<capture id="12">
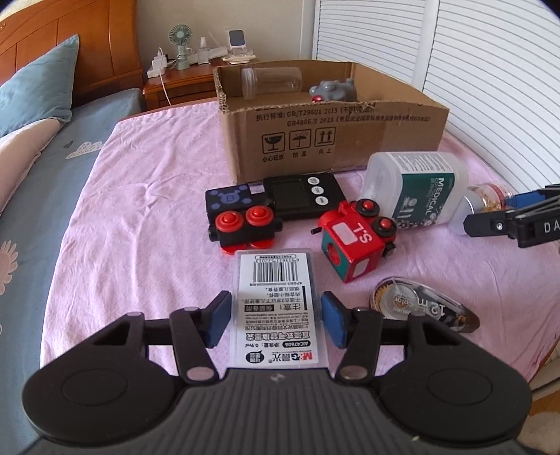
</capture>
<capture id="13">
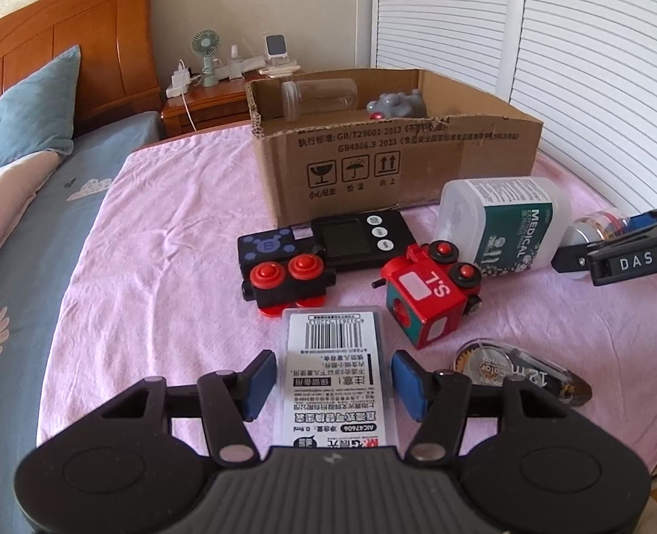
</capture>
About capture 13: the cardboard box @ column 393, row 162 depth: 224 millimeters
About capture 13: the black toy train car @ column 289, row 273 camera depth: 175 millimeters
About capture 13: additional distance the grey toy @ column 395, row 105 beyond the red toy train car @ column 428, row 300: 146 millimeters
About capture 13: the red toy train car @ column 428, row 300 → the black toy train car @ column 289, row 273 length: 75 millimeters
